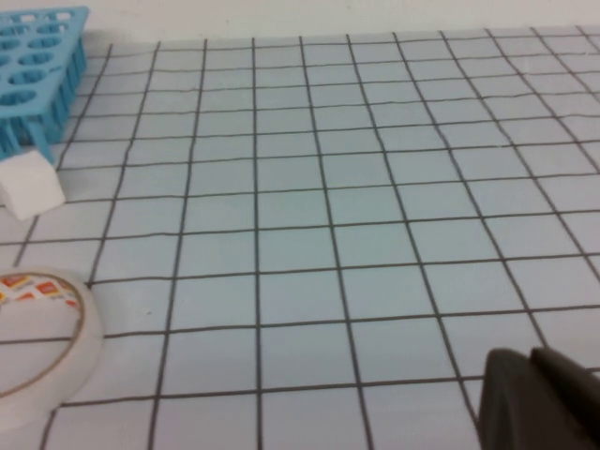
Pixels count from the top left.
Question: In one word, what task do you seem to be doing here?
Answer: Manipulation

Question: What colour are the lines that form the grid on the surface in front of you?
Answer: The grid lines are black.

Question: What depth does the camera see the tape roll located at (43, 341) at, in inches? Answer in JSON.
Answer: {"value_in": 11.0}

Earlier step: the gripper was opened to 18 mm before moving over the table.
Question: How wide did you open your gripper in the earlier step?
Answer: I opened the gripper to 18 mm.

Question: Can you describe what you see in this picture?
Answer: A white surface with a dark grid has a blue tray with rounded hollows, a small white block and a pale ring-shaped roll along its left side, with part of a dark gripper at the lower right.

